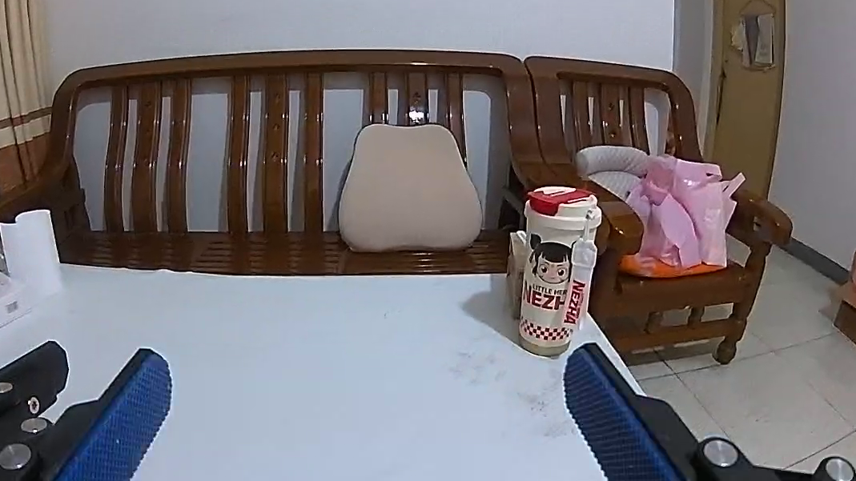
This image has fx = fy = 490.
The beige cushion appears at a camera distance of 141 centimeters.
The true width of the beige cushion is 38 centimeters.
